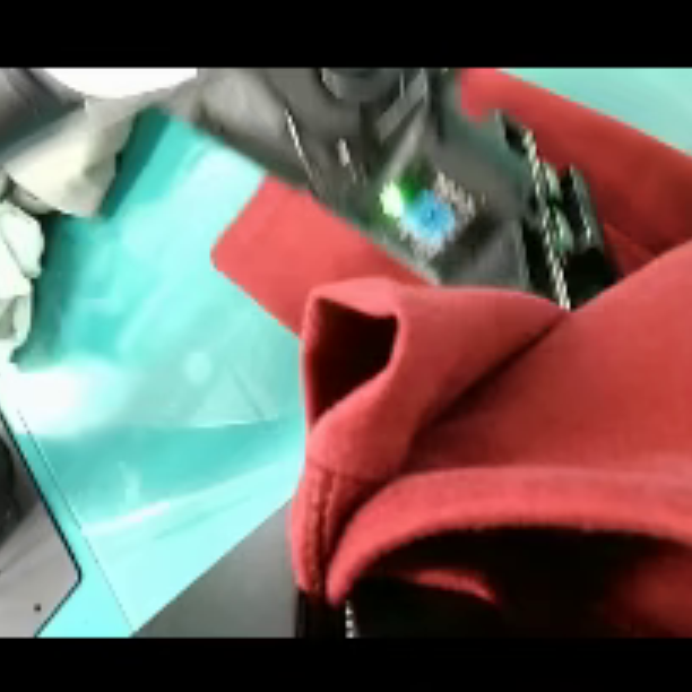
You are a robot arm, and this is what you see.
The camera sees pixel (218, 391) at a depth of 536 millimeters.
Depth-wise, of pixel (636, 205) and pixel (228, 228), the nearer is pixel (636, 205).
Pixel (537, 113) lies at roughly 412 millimeters from the camera.
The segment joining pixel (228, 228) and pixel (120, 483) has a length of 213 millimeters.
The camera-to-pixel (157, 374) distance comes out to 570 millimeters.
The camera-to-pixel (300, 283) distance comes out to 494 millimeters.
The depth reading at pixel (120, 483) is 582 millimeters.
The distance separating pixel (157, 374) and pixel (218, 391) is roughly 63 millimeters.
